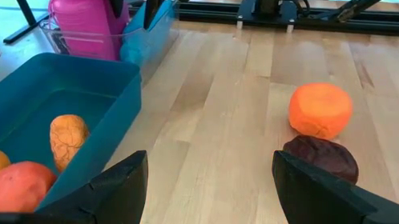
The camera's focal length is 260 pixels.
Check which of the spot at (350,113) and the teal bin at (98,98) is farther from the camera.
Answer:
The teal bin at (98,98)
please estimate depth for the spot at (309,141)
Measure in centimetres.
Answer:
About 29 centimetres
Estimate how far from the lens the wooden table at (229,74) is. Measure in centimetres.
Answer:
About 46 centimetres
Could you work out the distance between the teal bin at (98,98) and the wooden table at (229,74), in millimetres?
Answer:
About 227 millimetres
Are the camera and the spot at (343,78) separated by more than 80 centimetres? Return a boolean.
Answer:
False
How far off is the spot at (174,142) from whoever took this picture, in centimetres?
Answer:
About 35 centimetres
